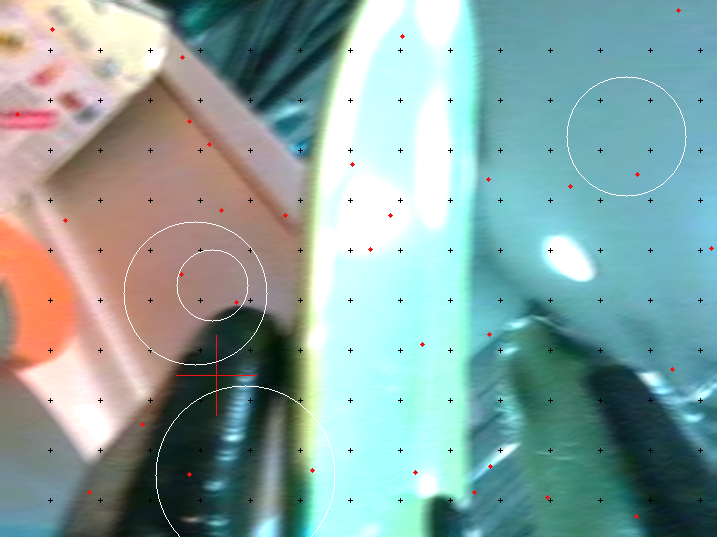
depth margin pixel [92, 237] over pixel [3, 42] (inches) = 3
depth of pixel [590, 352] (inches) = 3
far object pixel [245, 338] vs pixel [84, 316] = pixel [84, 316]
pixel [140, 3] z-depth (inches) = 20
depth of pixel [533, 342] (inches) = 4
